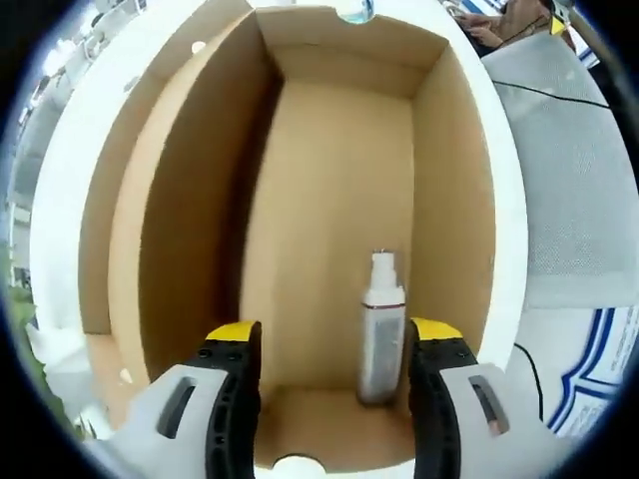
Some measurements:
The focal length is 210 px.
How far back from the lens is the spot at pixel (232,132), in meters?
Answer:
0.122
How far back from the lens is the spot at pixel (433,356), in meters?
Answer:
0.069
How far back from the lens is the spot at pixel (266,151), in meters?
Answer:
0.159
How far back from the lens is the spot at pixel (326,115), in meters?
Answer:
0.167
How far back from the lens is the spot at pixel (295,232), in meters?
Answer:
0.154
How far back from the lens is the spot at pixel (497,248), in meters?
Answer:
0.073
